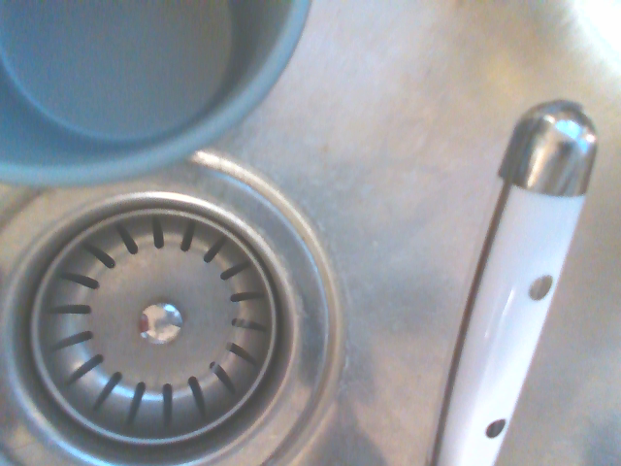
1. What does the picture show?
A metal sink seen from above, with a drain strainer, part of a blue-grey round container and a white handle with a metal end.
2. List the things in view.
Sink, drain strainer, blue-grey container, white handle
3. distance the spot at pixel column 360, row 198 and the drain strainer located at column 154, row 324
In centimeters, please. Leave out the unit.
8.3
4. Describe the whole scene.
The view looks down into a metal sink with a round slotted strainer in its drain at the lower left. A blue-grey round container, partly out of frame, sits at the upper left. On the right lies a white handle with a shiny metal end cap and two visible rivets.
5. does the spot at pixel column 183, row 352 exceed 10 cm in distance from the camera
yep
6. Quick one: depth of the drain strainer located at column 154, row 324, in centimeters? Leave out the unit.
20.4
7. Depth to the spot at pixel column 479, row 16, please. In centimeters, please. Leave out the unit.
19.7
